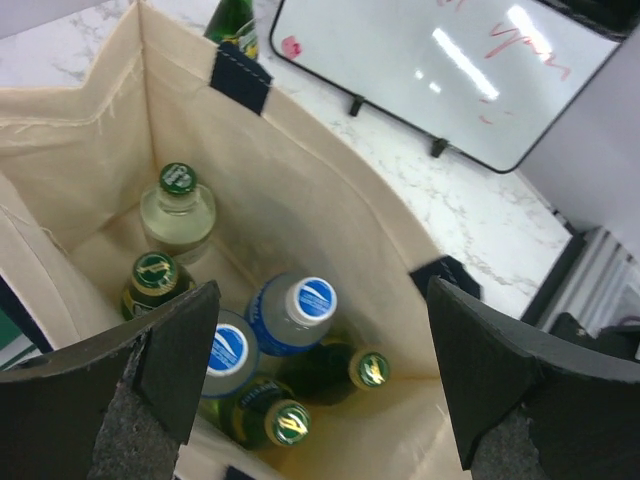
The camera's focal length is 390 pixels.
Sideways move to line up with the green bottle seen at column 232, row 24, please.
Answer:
92 millimeters to the left
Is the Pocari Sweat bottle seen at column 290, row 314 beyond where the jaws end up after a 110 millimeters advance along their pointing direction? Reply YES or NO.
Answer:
NO
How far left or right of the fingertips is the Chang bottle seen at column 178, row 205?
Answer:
113 millimeters to the left
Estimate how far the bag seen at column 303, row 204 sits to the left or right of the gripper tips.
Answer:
16 millimeters to the left
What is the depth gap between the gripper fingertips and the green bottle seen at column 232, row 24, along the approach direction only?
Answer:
339 millimeters
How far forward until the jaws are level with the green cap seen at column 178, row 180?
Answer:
141 millimeters
